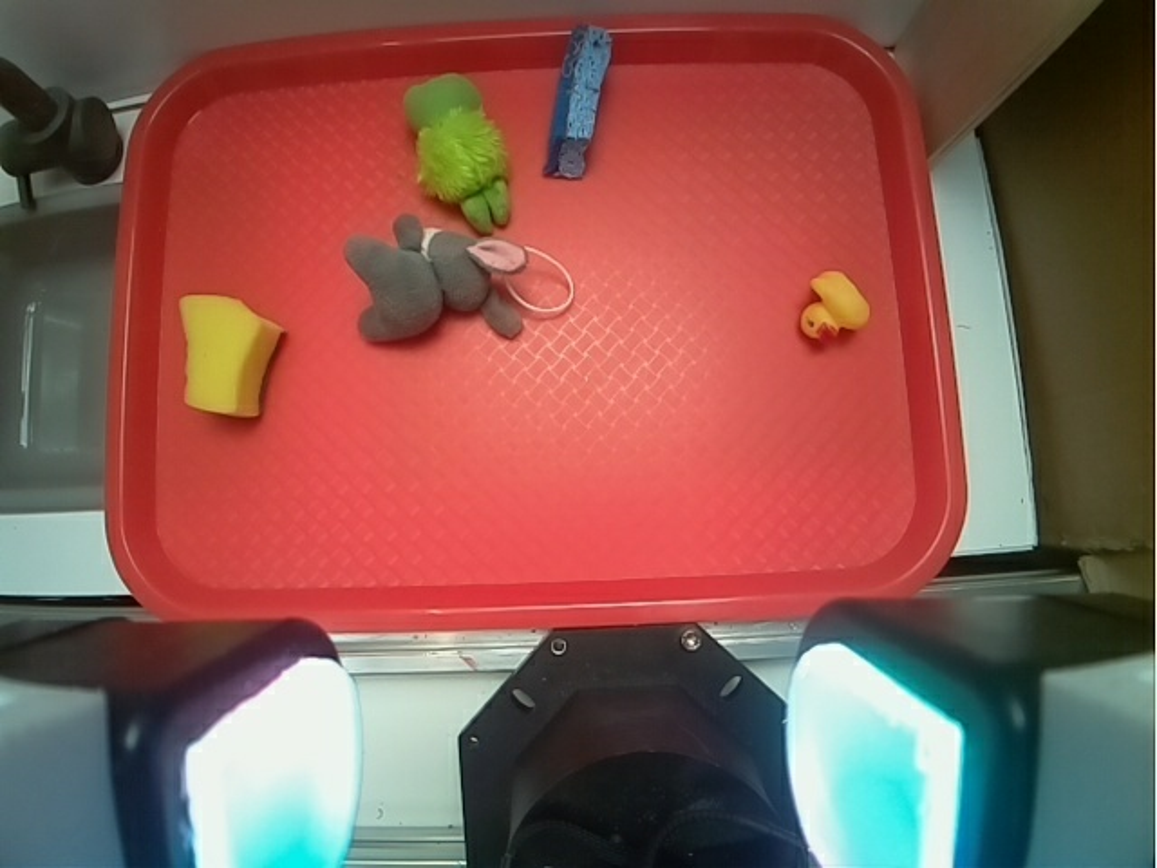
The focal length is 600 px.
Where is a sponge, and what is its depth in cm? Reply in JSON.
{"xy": [228, 353], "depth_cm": 28.6}
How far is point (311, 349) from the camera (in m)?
0.311
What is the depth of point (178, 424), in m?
0.309
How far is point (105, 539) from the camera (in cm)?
30.8
